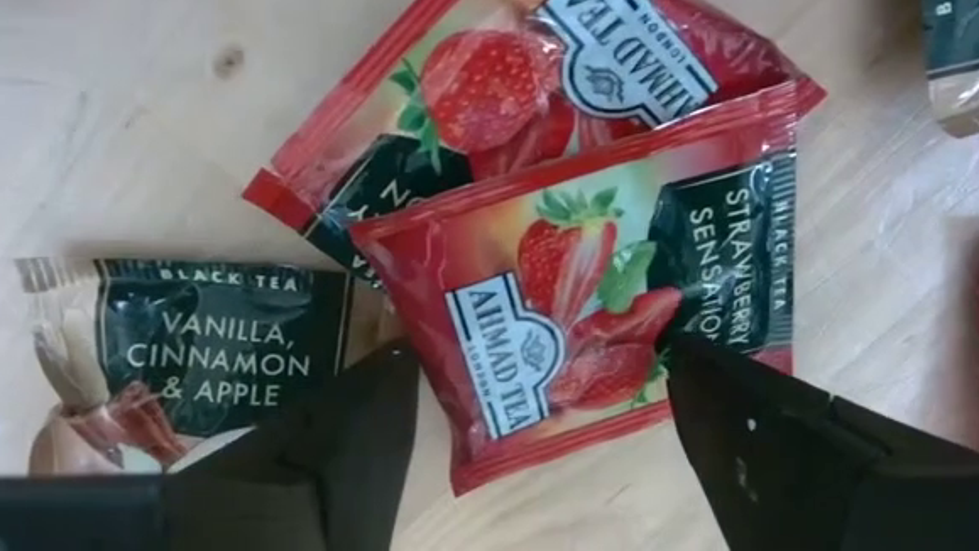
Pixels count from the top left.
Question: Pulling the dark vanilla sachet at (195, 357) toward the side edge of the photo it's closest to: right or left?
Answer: left

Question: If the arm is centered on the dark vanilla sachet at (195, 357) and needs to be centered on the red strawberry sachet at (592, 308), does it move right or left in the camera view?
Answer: right

